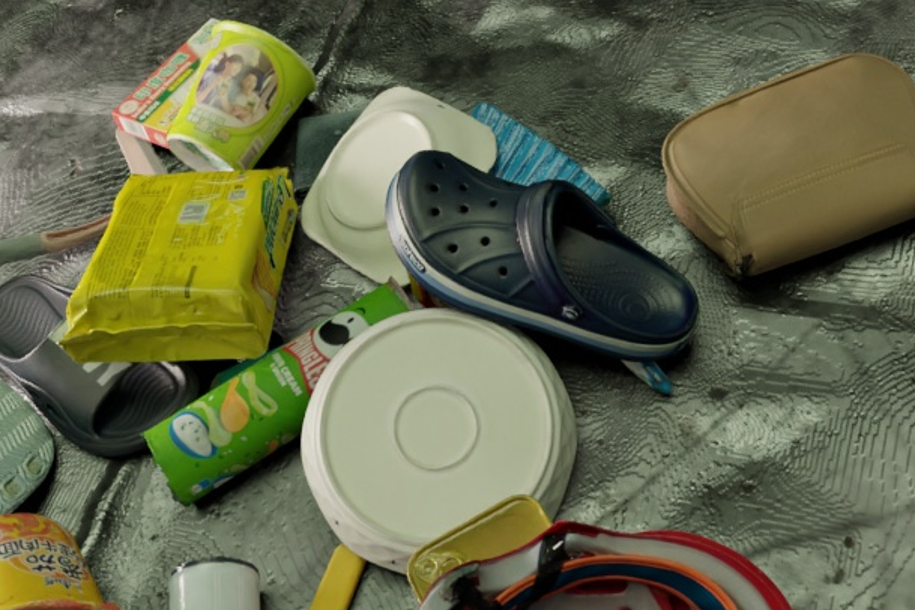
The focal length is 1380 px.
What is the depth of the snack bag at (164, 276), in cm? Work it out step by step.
Opposite edges: (65, 350), (287, 171)
Actual size across the line of sight ≈ 23.7 cm
Apparent size = √((287 - 65)² + (350 - 171)²) = 285 px
Distance from the camera = focal length × actual size / apparent size = 1380 × 23.7 / 285 = 114.8 cm
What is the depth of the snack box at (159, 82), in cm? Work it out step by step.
Opposite edges: (210, 18), (152, 144)
Actual size across the line of sight ≈ 13.8 cm
Apparent size = √((210 - 152)² + (144 - 18)²) = 139 px
Distance from the camera = focal length × actual size / apparent size = 1380 × 13.8 / 139 = 137.0 cm
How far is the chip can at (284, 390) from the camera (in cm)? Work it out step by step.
Opposite edges: (161, 470), (417, 305)
Actual size across the line of sight ≈ 24.0 cm
Apparent size = √((417 - 161)² + (470 - 305)²) = 305 px
Distance from the camera = focal length × actual size / apparent size = 1380 × 24.0 / 305 = 108.6 cm
